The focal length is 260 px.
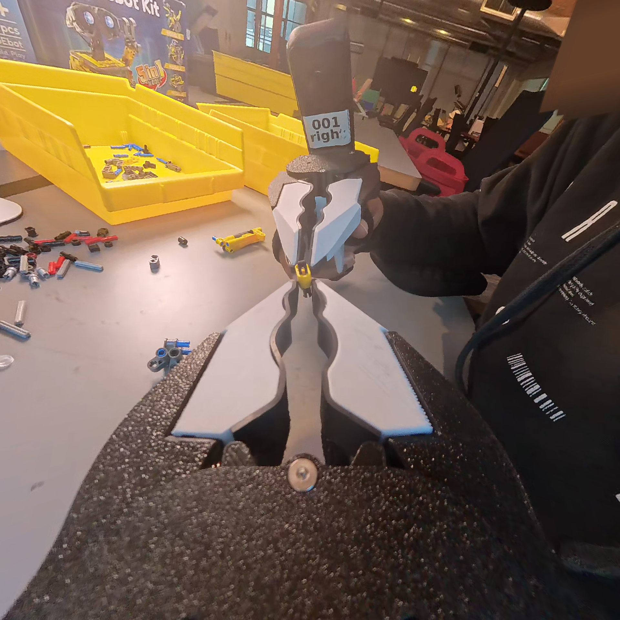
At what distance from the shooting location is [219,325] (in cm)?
23.8

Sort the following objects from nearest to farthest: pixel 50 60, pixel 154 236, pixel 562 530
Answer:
pixel 562 530
pixel 154 236
pixel 50 60

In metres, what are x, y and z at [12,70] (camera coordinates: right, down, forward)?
(-0.404, -0.326, 0.354)

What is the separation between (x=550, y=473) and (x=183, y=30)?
2.718 feet

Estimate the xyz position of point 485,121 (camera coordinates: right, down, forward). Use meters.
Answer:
(2.500, -2.674, 3.698)

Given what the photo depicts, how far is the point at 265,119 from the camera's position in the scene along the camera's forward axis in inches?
23.32

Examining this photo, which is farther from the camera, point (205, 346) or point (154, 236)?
point (154, 236)

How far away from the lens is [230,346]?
9.0 cm

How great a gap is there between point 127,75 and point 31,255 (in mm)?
446

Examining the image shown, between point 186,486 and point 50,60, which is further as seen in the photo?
point 50,60

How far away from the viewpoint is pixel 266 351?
0.09 meters

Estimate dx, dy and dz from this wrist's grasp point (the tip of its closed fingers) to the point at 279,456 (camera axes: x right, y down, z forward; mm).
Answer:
(-20, 109, 16)

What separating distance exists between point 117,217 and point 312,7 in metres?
5.59

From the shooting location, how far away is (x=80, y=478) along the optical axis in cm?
13.9

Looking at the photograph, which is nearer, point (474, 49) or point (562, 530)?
point (562, 530)

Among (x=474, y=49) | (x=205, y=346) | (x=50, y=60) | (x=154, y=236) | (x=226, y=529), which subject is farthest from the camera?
(x=474, y=49)

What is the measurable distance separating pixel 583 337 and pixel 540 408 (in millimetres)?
54

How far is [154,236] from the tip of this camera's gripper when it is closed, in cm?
25.7

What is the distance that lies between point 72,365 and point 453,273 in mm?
432

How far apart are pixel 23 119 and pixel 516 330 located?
531mm

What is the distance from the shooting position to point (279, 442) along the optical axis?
6.84 inches

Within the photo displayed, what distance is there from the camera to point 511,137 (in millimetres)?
911

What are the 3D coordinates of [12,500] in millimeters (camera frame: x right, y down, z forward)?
(-146, 93, 127)

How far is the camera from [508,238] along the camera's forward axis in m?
0.33

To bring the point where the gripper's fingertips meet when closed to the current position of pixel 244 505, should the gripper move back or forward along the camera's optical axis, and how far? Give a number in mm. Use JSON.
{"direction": "back", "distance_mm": 105}

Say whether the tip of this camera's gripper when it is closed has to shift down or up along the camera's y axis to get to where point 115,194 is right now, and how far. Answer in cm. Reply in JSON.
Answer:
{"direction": "up", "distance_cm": 10.7}

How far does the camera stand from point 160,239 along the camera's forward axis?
1.021 ft
